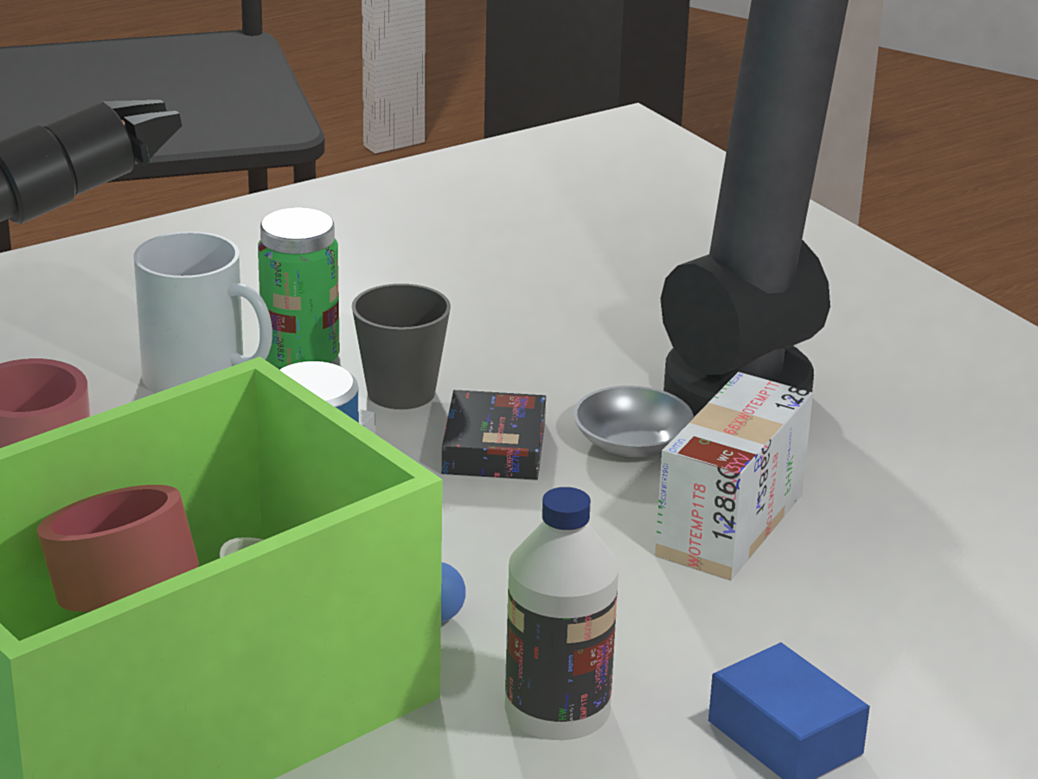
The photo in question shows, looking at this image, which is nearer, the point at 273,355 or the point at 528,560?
the point at 528,560

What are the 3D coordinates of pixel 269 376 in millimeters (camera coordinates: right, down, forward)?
(-168, -8, 1460)

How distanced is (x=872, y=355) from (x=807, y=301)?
0.162 m

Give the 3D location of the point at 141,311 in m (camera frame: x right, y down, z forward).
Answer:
(-0.304, -0.063, 1.750)

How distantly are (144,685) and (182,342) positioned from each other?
532 mm

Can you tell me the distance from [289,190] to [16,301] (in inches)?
12.93

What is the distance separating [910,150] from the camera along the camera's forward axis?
388.4 centimetres

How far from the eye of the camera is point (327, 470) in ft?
4.712

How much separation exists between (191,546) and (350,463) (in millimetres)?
115

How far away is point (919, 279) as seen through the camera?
6.542ft

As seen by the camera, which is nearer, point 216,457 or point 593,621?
point 593,621

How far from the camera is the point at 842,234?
2.073 metres

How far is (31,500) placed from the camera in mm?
1389

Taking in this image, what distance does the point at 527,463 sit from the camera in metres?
1.668

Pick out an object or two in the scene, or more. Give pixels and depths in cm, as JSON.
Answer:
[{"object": "box", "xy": [733, 474], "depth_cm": 152.2}]

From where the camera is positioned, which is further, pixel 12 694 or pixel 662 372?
pixel 662 372

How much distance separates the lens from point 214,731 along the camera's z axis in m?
1.309

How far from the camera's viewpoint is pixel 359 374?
1812 millimetres
